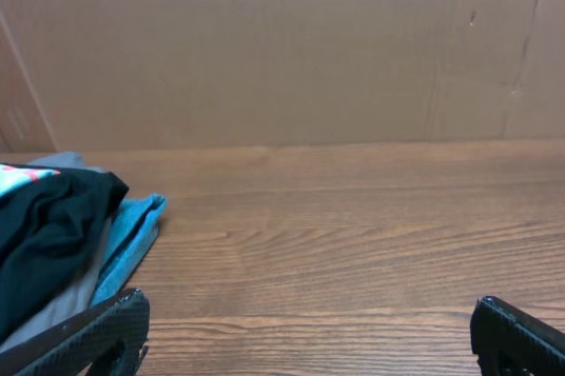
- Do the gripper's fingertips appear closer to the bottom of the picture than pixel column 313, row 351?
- No.
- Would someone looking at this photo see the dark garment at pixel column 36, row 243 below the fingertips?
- No.
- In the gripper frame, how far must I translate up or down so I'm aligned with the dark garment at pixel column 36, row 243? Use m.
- Move 0.072 metres down.
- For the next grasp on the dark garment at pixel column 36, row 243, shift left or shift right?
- Confirmed: left.
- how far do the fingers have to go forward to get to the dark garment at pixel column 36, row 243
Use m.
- Looks like 0.130 metres.
